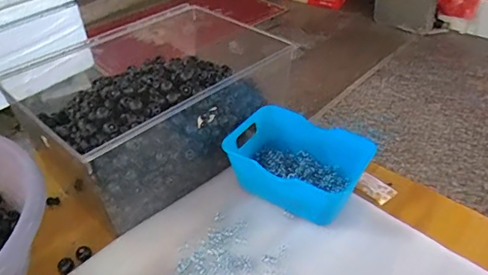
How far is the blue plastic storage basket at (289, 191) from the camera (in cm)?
50.1
